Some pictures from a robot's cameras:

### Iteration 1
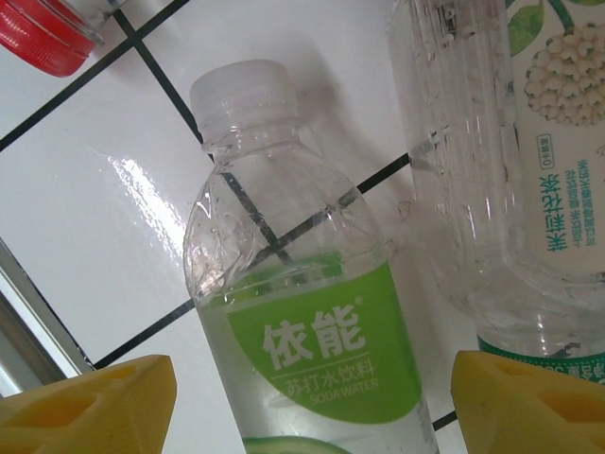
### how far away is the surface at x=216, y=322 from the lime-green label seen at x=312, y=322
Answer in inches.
About 1.1 inches


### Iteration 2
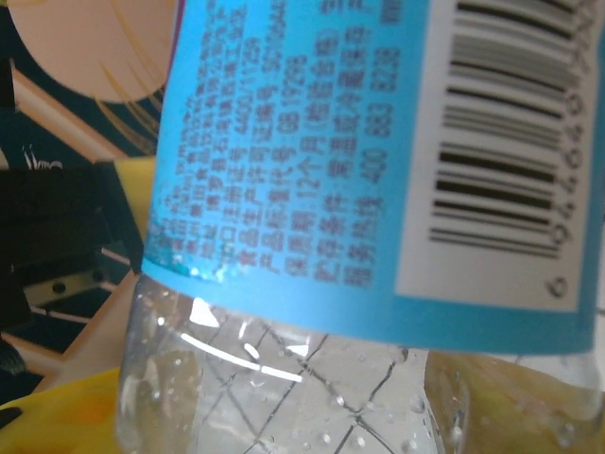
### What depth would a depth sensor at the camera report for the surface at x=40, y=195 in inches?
About 6.7 inches

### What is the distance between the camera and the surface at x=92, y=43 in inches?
About 22.9 inches

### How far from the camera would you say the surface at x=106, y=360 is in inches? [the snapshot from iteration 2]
About 27.9 inches

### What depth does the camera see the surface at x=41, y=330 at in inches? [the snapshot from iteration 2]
About 24.9 inches

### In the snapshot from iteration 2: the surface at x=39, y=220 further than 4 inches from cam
Yes

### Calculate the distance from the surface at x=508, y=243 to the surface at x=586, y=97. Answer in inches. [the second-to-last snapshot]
About 1.4 inches

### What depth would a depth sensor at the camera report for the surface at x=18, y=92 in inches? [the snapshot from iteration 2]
About 21.4 inches

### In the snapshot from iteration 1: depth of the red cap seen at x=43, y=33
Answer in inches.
About 4.4 inches

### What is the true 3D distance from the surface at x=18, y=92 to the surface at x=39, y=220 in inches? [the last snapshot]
About 20.5 inches

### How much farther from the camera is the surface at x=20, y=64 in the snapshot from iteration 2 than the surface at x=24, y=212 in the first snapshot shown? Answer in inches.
15.0 inches

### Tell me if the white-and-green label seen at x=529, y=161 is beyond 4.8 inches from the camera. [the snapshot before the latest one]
No

